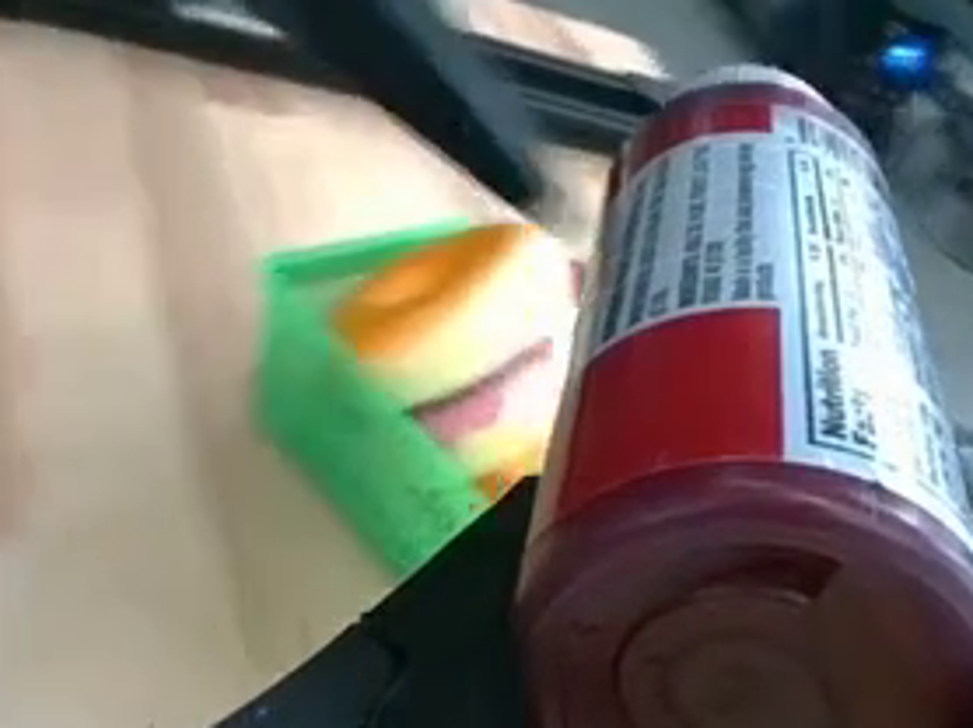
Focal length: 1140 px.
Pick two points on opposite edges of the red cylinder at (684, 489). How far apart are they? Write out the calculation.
True size ≈ 3.2 cm
Edges: (534, 530), (947, 420)
Size in pixels = √((947 - 534)² + (530 - 420)²) = 427 px
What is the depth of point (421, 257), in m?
0.358
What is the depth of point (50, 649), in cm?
28.7
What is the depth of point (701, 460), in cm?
7.4
